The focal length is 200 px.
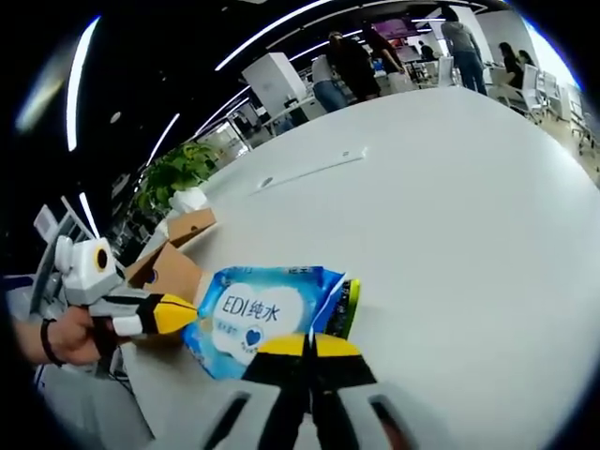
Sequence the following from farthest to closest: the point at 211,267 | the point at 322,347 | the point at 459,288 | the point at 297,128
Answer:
the point at 297,128 → the point at 211,267 → the point at 459,288 → the point at 322,347

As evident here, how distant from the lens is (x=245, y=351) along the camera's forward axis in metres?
0.129

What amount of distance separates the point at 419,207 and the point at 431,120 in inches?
11.72

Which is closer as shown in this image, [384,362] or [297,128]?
[384,362]

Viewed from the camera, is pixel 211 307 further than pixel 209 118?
No

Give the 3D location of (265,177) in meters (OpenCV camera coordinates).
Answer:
(-0.117, -0.174, 0.511)

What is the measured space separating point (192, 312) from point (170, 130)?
20.813 feet

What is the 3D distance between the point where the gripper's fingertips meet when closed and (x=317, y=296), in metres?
0.019

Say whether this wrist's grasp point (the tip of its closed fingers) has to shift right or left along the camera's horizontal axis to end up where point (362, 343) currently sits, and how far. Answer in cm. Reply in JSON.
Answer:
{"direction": "right", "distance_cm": 2.9}

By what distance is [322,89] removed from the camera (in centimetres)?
202.3

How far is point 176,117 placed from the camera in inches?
146.53

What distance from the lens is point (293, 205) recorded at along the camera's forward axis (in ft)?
1.055

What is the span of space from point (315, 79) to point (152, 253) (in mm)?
2785

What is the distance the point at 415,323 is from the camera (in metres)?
0.119

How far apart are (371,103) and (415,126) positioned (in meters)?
0.430

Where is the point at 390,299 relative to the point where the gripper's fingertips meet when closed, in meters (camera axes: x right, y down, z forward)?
(0.053, -0.009, 0.015)

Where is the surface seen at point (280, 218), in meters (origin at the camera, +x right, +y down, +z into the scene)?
(-0.045, -0.036, 0.314)

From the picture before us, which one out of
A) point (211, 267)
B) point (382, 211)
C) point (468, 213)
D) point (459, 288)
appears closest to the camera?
point (459, 288)

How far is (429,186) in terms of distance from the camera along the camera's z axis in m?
0.199

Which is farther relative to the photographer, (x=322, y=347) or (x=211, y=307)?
(x=211, y=307)

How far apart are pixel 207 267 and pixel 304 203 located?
0.216 metres

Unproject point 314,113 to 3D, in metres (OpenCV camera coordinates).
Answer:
(0.092, -2.032, 2.684)

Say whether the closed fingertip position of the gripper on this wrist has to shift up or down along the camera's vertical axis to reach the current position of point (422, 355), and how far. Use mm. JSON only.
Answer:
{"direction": "down", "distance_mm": 22}

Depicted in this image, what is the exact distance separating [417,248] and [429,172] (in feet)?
0.422

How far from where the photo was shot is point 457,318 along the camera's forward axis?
4.04 inches

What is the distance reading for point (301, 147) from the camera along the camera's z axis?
1.815ft

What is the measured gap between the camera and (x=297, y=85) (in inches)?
166.62
